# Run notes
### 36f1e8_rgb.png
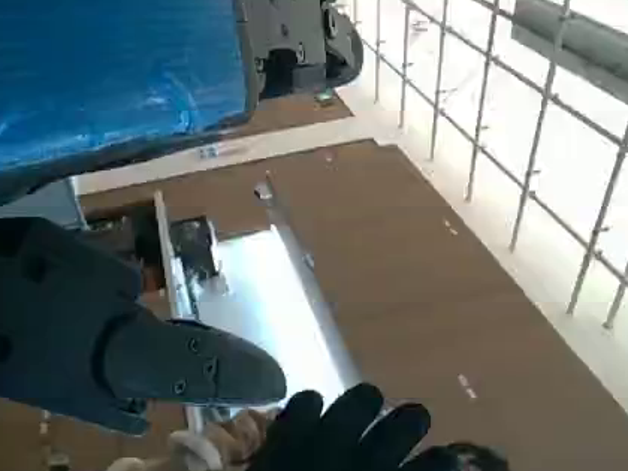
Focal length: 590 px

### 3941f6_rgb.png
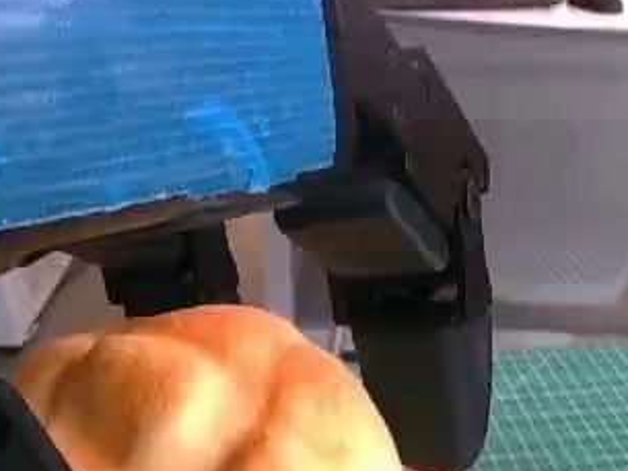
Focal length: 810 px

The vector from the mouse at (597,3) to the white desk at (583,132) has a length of 0.26m.
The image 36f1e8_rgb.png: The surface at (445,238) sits 3.13m from the camera.
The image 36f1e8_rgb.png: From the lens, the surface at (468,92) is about 3.88m away.
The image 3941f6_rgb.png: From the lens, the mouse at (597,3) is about 1.16m away.
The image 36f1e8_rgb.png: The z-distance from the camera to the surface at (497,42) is 3.58m.
